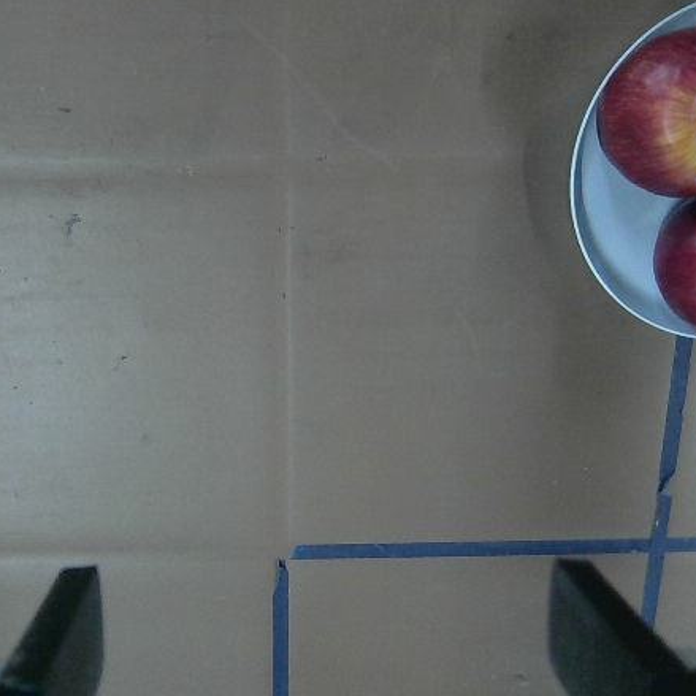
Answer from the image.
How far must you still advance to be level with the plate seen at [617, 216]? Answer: Around 25.5 cm forward.
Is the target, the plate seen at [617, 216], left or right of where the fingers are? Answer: I'd say right.
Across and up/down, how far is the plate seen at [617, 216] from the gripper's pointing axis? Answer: Move 18.2 cm right and 9.0 cm up.
